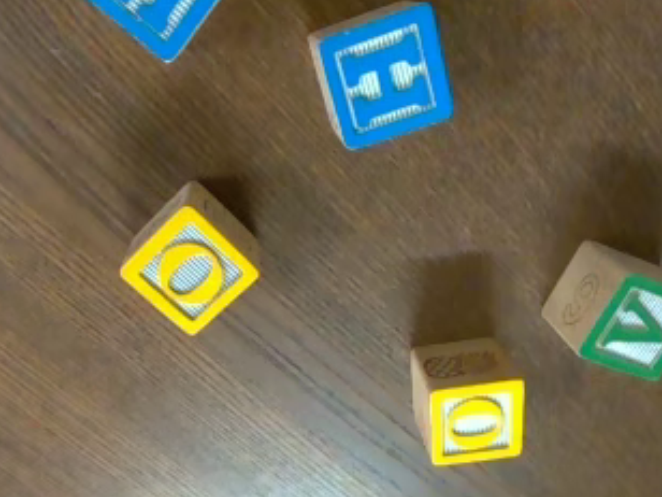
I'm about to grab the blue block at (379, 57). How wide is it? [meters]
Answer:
That'd be about 0.031 m.
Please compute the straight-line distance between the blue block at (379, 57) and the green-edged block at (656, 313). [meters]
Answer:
approx 0.115 m
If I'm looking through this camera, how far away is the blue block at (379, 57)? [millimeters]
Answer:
The camera is 180 mm from the blue block at (379, 57).
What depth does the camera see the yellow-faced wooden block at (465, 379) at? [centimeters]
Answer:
Roughly 22.6 cm.
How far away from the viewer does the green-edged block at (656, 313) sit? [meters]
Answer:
I'd say 0.211 m.
